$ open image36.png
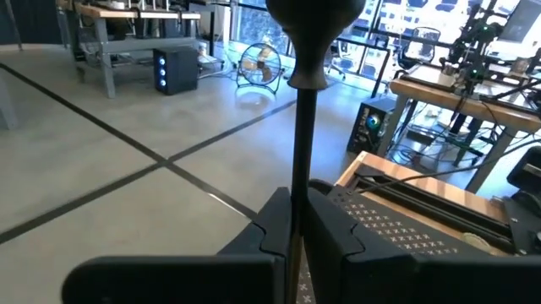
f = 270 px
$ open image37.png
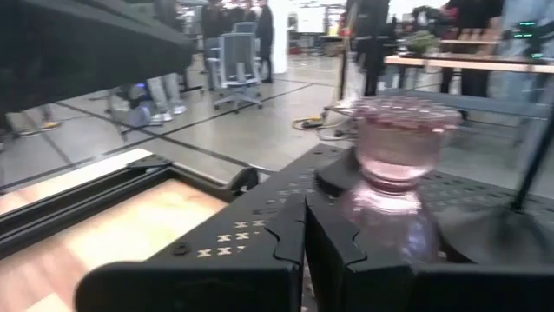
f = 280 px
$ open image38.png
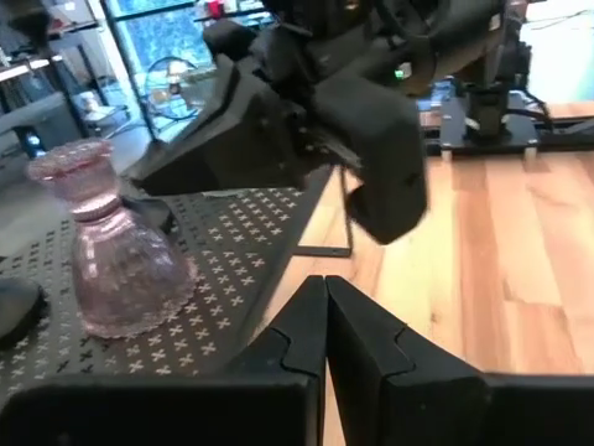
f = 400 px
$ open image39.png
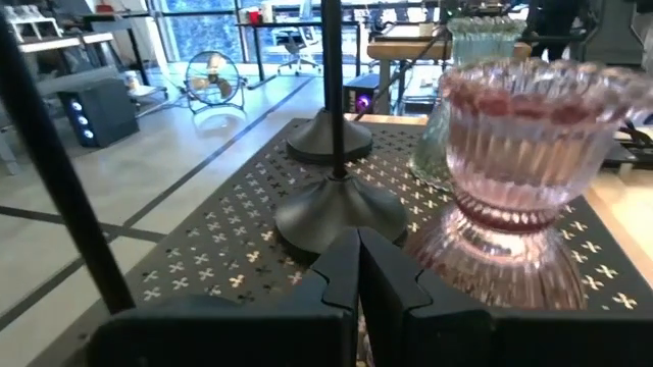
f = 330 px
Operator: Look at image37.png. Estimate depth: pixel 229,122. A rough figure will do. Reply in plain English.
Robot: Its depth is about 3.5 metres.
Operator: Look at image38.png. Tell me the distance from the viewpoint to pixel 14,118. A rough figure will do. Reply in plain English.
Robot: Pixel 14,118 sits about 2.9 metres away.
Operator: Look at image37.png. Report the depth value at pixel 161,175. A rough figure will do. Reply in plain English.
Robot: I'd estimate 0.5 metres.
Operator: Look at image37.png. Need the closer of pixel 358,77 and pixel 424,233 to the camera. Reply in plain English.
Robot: Pixel 424,233 is in front.
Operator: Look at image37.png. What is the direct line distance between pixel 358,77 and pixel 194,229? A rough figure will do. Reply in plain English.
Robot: They're about 3.7 metres apart.
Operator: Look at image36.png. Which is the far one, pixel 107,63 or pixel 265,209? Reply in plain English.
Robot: I'd go with pixel 107,63.
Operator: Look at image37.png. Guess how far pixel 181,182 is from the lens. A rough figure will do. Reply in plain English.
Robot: Estimated at 0.5 metres.
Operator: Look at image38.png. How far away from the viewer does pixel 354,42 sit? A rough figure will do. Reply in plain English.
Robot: I'd estimate 0.2 metres.
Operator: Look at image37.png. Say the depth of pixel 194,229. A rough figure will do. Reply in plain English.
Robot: The camera is 0.2 metres from pixel 194,229.
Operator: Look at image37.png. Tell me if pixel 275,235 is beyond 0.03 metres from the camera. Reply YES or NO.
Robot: YES
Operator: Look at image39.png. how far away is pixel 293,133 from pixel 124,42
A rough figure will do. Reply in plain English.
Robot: Best guess: 4.7 metres.
